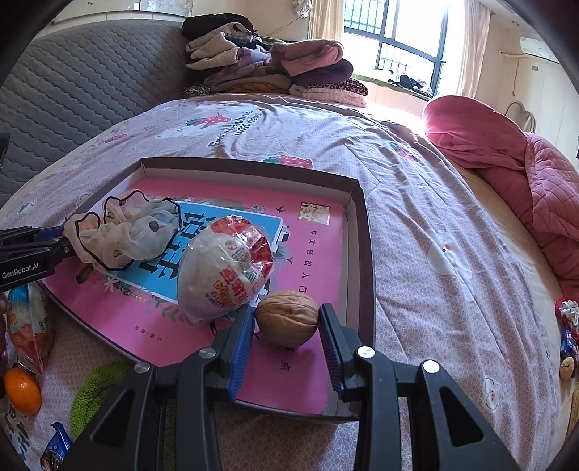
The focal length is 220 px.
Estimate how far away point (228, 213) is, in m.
0.21
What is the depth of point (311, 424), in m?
0.10
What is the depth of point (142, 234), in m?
0.14
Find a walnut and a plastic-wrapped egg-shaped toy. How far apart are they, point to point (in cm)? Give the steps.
Walnut: pixel (288, 317), depth: about 10.8 cm
Plastic-wrapped egg-shaped toy: pixel (225, 266), depth: about 11.0 cm
Offset in the image plane: about 4.0 cm
Depth offset = 11.0 - 10.8 = 0.2 cm
Total distance = sqrt(offset in the image plane^2 + depth offset^2) = sqrt(4.0^2 + 0.2^2) = 4.0 cm
